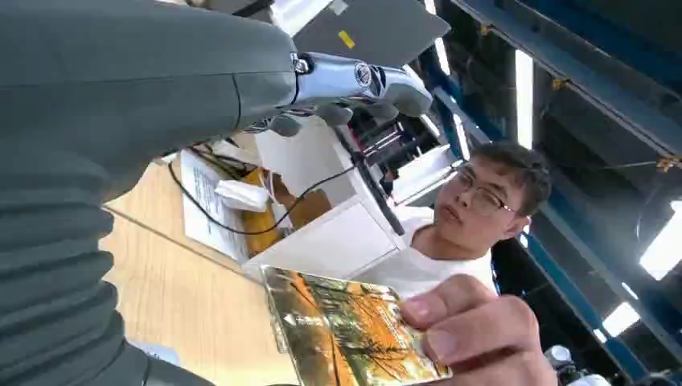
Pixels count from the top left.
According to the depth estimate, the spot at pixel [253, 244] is 641 mm from the camera.
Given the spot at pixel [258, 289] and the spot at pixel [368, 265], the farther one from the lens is the spot at pixel [368, 265].
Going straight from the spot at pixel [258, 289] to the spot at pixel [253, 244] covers 85 mm.
